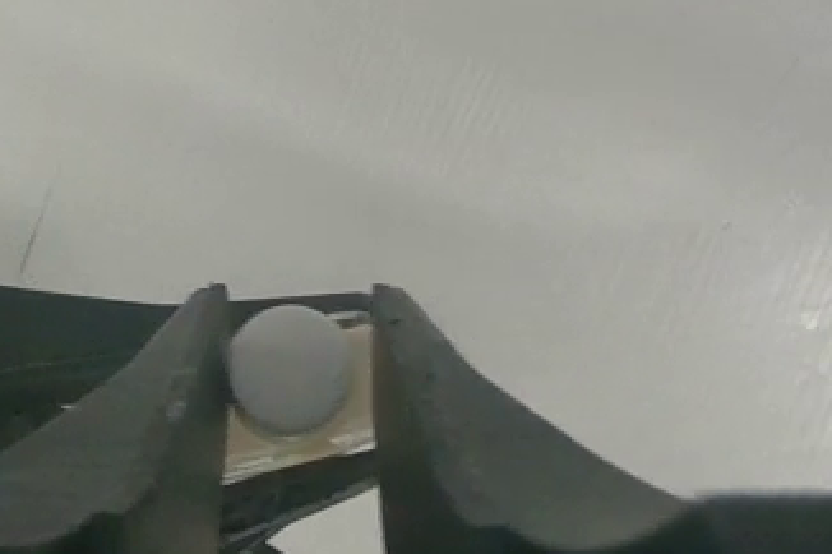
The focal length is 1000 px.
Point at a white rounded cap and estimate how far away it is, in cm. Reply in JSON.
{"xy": [292, 356], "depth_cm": 12.6}
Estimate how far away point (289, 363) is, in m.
0.126
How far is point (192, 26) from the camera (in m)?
0.470
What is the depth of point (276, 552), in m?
0.445
